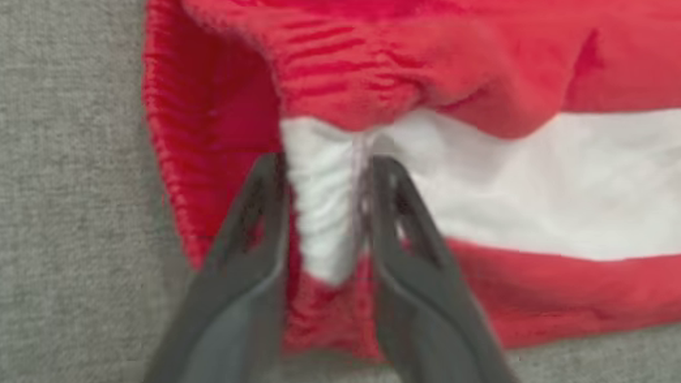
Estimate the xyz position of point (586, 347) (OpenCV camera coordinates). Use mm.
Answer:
(53, 34, 145)

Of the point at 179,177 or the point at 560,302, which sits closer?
the point at 179,177

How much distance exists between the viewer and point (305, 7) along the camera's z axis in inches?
4.97

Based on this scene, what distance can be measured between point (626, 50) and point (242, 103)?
0.292 ft

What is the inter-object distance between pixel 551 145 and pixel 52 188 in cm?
10.2

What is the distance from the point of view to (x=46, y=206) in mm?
106

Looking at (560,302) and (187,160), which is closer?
(187,160)

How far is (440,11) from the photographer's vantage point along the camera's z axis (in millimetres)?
140

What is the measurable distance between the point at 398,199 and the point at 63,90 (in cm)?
6.2

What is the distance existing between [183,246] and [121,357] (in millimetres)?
21

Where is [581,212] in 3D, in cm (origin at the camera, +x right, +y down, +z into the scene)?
(5.3, 0.5, 14.4)

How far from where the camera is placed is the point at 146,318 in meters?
0.109

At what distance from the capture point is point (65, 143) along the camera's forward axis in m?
0.109

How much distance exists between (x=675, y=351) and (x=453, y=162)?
0.071m

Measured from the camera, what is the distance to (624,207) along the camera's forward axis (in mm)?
149

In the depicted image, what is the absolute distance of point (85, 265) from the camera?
0.107 m

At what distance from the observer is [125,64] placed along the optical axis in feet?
0.381

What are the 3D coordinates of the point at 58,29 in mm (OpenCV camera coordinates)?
(-52, -30, 113)

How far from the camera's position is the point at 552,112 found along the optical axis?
138 millimetres

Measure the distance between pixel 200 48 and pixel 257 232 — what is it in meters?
0.048

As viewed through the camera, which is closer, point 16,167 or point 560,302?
point 16,167
